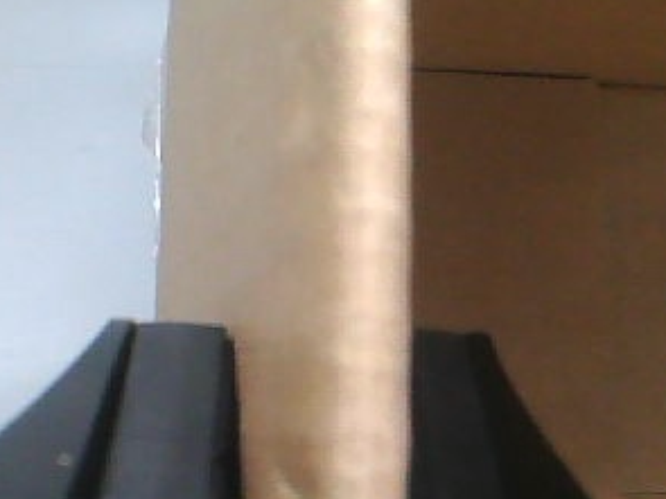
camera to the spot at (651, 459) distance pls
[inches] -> 13.6
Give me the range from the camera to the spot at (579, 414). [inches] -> 13.5
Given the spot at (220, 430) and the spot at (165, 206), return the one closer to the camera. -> spot at (220, 430)
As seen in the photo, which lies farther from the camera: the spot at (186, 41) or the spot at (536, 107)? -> spot at (536, 107)
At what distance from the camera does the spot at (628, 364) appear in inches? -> 13.8
